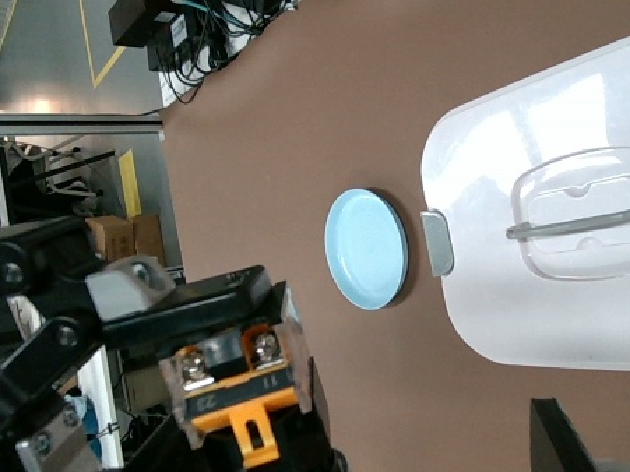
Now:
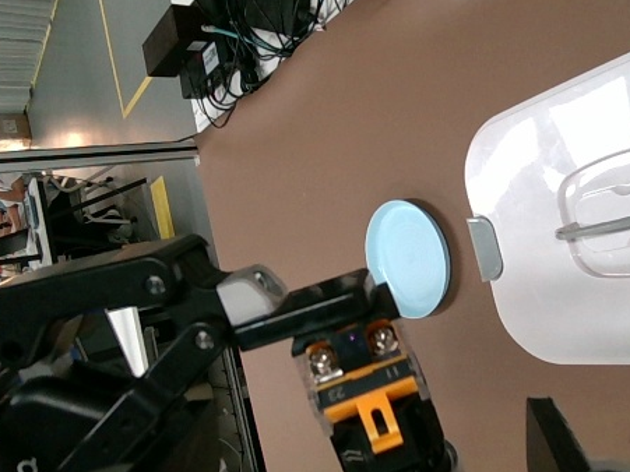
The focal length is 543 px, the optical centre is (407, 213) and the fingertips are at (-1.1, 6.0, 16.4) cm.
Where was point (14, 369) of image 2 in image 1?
out of view
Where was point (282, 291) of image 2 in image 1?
[166, 286]
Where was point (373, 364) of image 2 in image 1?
[249, 372]
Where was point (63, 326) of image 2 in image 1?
out of view
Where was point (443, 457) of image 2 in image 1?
[331, 471]
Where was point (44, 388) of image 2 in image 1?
out of view
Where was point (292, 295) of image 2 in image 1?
[176, 291]
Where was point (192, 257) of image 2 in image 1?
[64, 243]
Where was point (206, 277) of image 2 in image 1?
[76, 265]
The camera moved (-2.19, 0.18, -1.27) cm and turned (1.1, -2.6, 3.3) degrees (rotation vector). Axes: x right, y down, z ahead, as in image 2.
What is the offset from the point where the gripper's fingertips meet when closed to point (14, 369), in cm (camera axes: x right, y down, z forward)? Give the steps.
Same point in image 1: out of view, so can't triangulate
Depth by eye ≈ 14.7 cm
Right of the camera ≈ -10.8 cm
Down from the camera ≈ 4.3 cm
From the fingertips = (right, down, depth) - fingertips = (-10.8, 4.3, 14.7) - (-1.1, 6.0, 16.4) = (-9.7, -1.7, -1.7) cm
Between the fingers? no
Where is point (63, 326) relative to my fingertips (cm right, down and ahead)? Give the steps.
Same point in image 1: out of view, so can't triangulate
Depth by eye ≈ 15.1 cm
Right of the camera = (x - centre x) × depth / focal length = (63 - 407) × 15.1 / 543 = -9.6 cm
Down from the camera = (y - centre y) × depth / focal length = (326 - 213) × 15.1 / 543 = 3.1 cm
From the fingertips = (right, down, depth) - fingertips = (-9.6, 3.1, 15.1) - (-1.1, 6.0, 16.4) = (-8.5, -2.9, -1.3) cm
Between the fingers? no
